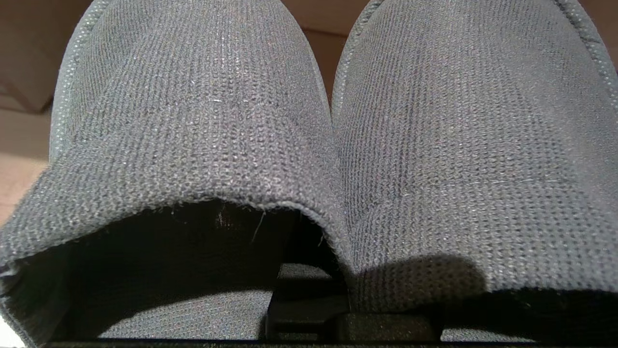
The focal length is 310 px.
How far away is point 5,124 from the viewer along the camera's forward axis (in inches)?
30.53

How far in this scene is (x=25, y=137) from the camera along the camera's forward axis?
763 mm

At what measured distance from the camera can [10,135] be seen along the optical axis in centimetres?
76.2

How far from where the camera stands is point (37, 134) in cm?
77.0

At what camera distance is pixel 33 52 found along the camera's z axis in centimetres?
75.4
